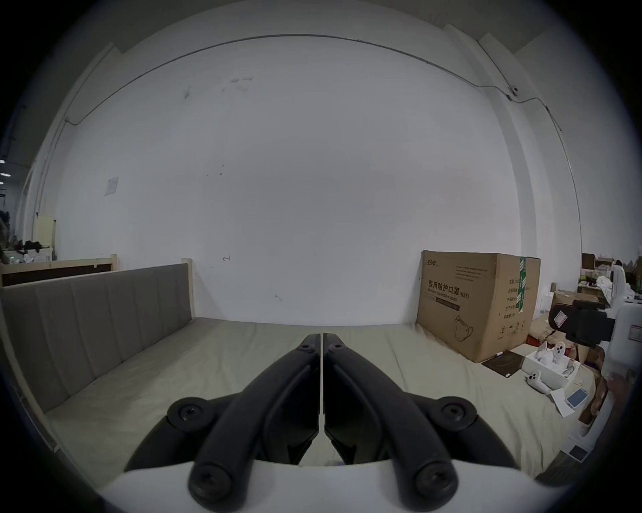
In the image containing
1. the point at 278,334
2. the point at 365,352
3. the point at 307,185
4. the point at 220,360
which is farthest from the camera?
the point at 307,185

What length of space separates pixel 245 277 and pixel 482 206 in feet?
6.156

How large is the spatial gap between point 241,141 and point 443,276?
1524 mm

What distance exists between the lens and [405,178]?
1136 mm

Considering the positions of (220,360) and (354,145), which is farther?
(354,145)

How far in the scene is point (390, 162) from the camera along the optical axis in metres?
1.125

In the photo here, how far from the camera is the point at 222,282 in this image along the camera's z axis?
1.075m

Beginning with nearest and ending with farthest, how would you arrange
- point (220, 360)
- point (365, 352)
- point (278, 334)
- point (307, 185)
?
1. point (220, 360)
2. point (365, 352)
3. point (278, 334)
4. point (307, 185)

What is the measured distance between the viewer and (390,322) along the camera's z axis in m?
1.165

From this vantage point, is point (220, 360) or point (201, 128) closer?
point (220, 360)

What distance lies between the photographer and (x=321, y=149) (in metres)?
1.091

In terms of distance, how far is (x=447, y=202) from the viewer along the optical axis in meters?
1.158

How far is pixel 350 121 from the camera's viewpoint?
109.7 centimetres

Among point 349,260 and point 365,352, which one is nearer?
point 365,352

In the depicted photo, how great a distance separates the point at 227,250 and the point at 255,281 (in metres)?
0.259

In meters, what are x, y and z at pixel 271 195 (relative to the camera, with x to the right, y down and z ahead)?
(-0.298, -0.371, 1.081)

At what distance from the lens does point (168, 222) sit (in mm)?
1028

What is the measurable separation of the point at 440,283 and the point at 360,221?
60.9 cm

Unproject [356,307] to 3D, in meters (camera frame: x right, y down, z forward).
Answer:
(0.220, 0.311, 1.142)

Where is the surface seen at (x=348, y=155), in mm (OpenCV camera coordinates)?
(174, -661, 1105)

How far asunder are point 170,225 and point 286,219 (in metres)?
0.838

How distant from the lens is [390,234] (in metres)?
1.145

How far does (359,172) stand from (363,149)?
18.0cm
